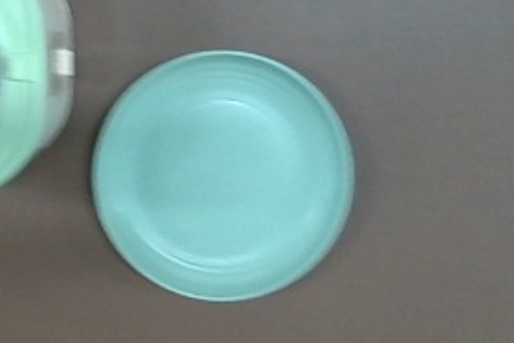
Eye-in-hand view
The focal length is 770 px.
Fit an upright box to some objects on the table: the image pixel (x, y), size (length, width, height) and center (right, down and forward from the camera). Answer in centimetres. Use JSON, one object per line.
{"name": "turquoise plate", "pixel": [219, 175], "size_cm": [19.8, 19.3, 2.1], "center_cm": [-2.9, 0.4, 61.3]}

